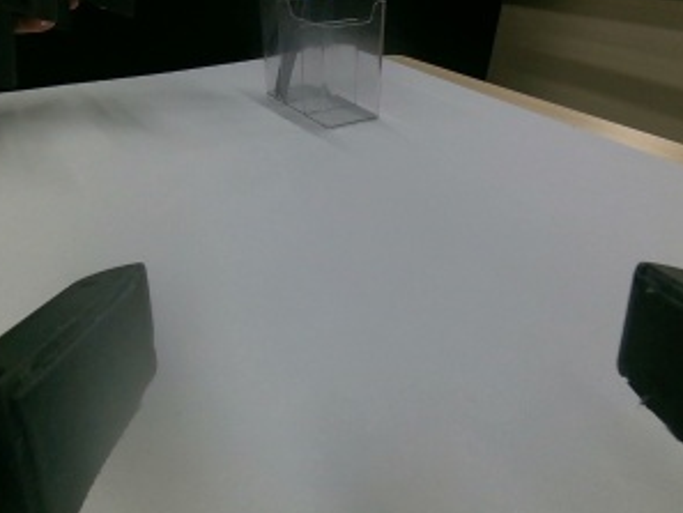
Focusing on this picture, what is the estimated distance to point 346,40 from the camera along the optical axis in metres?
0.411

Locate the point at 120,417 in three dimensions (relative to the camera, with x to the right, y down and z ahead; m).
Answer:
(-0.036, 0.026, 0.080)

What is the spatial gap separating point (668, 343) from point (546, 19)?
175.7cm

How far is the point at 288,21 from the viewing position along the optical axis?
43.2 centimetres

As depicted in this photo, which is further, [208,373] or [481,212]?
[481,212]

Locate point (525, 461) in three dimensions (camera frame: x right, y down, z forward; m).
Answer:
(0.064, 0.071, 0.173)

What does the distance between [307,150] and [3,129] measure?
283 millimetres

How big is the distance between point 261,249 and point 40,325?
0.710 ft

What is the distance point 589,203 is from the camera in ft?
1.078

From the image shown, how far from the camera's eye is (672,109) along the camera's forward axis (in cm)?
135.4

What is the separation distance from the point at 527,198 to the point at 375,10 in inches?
7.99

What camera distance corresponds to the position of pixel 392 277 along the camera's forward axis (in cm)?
26.2

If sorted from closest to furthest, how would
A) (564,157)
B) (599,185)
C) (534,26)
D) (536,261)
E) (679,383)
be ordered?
(679,383)
(536,261)
(599,185)
(564,157)
(534,26)

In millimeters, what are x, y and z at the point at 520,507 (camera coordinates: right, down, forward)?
(58, 80, 160)

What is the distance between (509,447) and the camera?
178 millimetres

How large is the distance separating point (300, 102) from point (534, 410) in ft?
1.164

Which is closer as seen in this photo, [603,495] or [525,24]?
[603,495]

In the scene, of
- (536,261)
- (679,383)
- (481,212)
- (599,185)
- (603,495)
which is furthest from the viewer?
(599,185)

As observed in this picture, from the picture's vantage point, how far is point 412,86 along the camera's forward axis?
0.545 m

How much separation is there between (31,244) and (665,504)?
0.326 meters

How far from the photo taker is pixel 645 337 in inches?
3.12

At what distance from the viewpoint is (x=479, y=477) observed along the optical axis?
0.169 meters

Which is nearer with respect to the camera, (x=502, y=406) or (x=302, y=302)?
(x=502, y=406)
